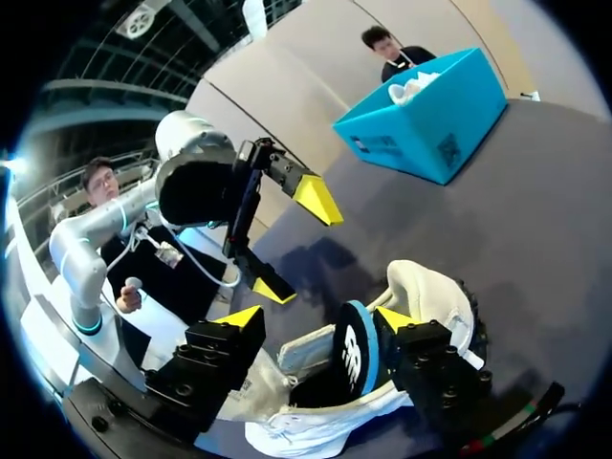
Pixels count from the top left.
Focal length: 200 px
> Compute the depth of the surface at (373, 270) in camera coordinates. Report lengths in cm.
27.8 cm, roughly.
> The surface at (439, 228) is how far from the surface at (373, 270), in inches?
About 4.3 in apart.
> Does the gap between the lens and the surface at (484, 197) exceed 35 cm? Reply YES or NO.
NO
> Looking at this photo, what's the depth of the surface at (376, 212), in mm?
I'd estimate 360 mm.
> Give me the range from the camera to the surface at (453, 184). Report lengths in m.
Estimated at 0.251 m.
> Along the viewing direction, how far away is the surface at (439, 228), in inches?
About 9.1 in from the camera.
